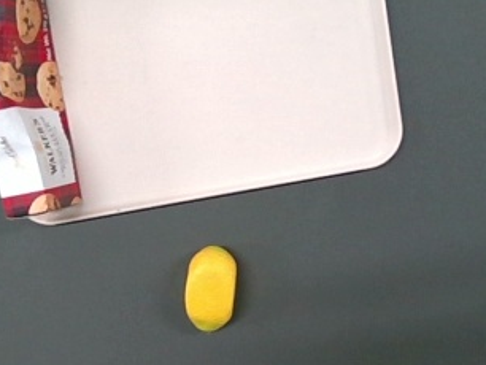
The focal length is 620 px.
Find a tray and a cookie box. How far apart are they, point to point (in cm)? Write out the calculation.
Tray: pixel (221, 37), depth ~ 58.2 cm
Cookie box: pixel (16, 69), depth ~ 53.1 cm
Difference across the image ~ 18.2 cm
Depth difference = 58.2 - 53.1 = 5.1 cm
Distance = sqrt(difference across the image**2 + depth difference**2) = sqrt(18.2**2 + 5.1**2) = 18.9 cm
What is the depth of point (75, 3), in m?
0.580
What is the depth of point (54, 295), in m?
0.621
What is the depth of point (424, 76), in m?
0.574
